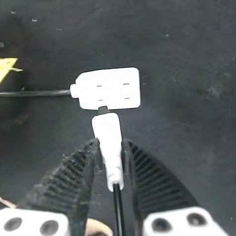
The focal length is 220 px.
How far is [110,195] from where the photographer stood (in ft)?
0.82

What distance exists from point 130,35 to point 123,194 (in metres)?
0.17

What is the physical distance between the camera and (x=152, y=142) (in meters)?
0.22

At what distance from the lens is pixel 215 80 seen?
18.5cm

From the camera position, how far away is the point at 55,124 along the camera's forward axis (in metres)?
0.21

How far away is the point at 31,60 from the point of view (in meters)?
0.19

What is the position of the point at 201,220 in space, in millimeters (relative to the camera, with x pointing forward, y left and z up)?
(76, -29, -35)

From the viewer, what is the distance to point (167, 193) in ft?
0.29

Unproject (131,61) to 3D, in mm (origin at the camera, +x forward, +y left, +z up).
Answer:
(182, -11, 46)

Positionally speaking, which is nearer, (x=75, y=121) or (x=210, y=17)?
(x=210, y=17)

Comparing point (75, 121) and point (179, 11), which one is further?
point (75, 121)

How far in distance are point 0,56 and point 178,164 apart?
190 millimetres

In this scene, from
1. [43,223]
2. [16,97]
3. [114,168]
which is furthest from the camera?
[16,97]

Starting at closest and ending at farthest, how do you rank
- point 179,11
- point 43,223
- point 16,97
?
point 43,223, point 179,11, point 16,97

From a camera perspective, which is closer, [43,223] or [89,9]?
[43,223]

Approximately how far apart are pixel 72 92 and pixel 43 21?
2.26 inches

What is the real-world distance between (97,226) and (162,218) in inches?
8.74

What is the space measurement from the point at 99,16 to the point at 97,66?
0.124 ft

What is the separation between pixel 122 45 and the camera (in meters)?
0.18

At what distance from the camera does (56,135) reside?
0.716 ft

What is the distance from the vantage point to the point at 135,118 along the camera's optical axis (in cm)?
20.5

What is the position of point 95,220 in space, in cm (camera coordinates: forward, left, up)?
(26.8, 2.6, -12.1)

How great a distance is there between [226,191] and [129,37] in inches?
7.37
